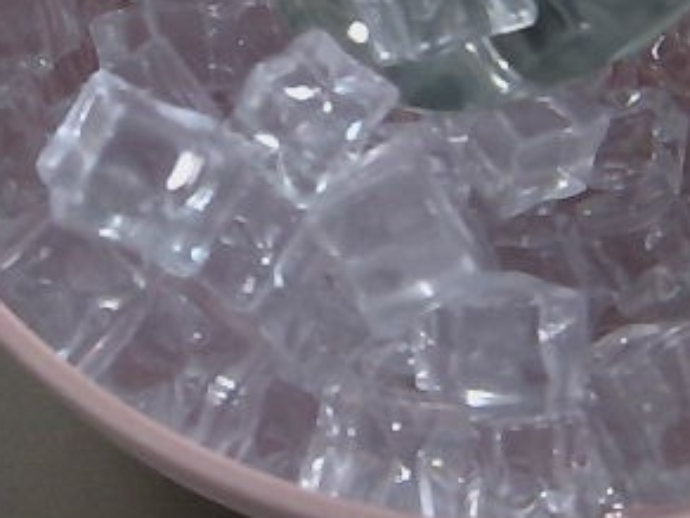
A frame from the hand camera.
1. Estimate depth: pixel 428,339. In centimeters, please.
19.1 cm
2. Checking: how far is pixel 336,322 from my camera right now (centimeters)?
19.0 cm
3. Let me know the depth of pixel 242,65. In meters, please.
0.221 m
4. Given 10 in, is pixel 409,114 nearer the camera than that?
yep
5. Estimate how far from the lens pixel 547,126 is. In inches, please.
8.4 in
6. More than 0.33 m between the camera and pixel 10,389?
nope
